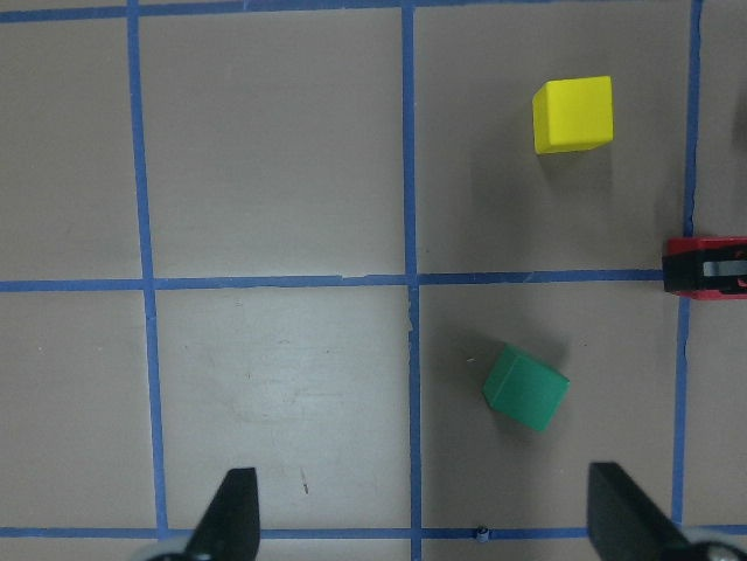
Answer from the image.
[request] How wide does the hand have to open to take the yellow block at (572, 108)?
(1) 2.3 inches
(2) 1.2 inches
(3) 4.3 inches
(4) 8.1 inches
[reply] 1
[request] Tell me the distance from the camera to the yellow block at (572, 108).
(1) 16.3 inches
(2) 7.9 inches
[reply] 1
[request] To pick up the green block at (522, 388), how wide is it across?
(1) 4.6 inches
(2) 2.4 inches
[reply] 2
